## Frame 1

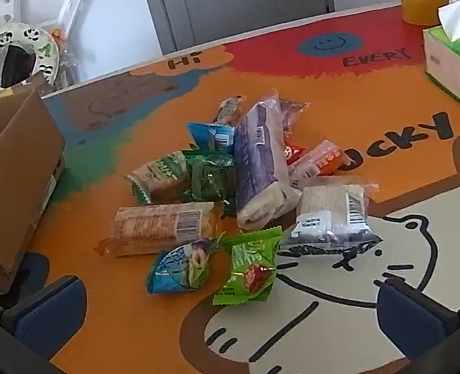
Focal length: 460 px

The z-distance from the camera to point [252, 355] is two hundred seventy-three millimetres.
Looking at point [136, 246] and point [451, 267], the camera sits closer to point [451, 267].
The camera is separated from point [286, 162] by three hundred sixty-four millimetres.
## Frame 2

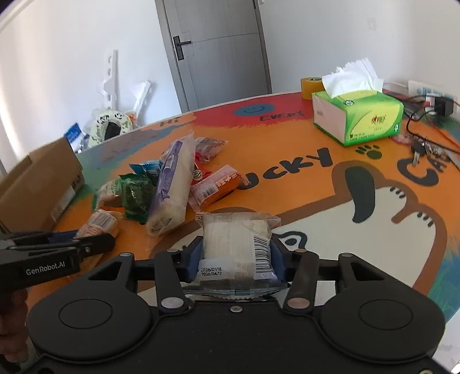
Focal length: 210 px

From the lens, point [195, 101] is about one thousand eight hundred nine millimetres away.
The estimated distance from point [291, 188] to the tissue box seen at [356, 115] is one hundred forty-two millimetres.
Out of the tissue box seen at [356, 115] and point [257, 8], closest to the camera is the tissue box seen at [356, 115].
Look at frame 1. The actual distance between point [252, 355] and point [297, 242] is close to eighty-six millimetres.
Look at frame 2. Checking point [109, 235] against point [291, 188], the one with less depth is point [109, 235].
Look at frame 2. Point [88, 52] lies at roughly one thousand two hundred seventy-six millimetres from the camera.
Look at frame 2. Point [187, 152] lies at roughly two hundred thirty-five millimetres from the camera.
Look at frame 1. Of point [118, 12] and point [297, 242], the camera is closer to point [297, 242].
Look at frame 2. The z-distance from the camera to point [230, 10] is one thousand three hundred seventy-eight millimetres.
